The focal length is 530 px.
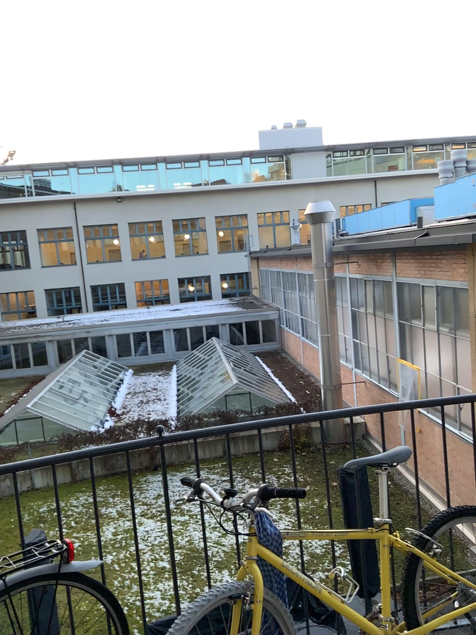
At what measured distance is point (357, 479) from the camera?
2.01m

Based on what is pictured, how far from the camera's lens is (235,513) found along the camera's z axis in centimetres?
184

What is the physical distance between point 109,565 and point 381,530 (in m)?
1.01

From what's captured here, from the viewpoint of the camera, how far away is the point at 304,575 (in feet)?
6.62

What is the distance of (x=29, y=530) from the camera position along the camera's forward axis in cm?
187

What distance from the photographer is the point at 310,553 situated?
82.6 inches

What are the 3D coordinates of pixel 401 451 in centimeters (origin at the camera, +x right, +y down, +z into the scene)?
(64, 55, 206)

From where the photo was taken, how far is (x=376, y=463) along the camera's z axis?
6.63 ft

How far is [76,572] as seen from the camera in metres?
1.84

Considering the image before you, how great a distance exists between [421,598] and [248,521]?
721 millimetres

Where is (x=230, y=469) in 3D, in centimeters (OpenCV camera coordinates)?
(-3, 65, 217)

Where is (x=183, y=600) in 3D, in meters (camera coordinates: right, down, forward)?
(-0.19, 1.05, 1.92)

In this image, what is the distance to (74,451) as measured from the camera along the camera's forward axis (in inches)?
73.6

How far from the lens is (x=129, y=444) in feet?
6.26

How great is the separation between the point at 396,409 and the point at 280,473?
1.84 ft
